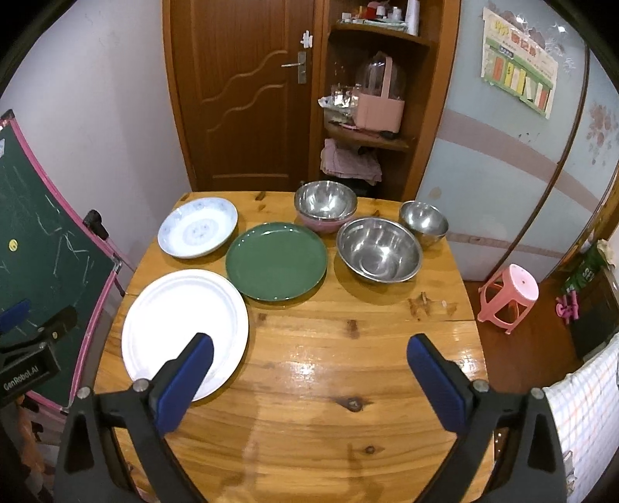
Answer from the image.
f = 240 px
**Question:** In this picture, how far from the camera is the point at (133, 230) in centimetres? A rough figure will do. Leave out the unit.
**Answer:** 96

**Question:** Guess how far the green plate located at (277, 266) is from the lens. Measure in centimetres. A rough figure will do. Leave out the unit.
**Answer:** 40

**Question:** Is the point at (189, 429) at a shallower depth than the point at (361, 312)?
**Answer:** yes

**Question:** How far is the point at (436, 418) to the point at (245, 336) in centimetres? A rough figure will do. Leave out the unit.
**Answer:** 30

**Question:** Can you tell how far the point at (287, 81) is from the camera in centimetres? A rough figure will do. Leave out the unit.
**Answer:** 99

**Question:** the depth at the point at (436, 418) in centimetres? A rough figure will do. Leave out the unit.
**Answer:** 25

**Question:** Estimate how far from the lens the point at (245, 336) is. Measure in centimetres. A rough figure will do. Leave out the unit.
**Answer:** 31

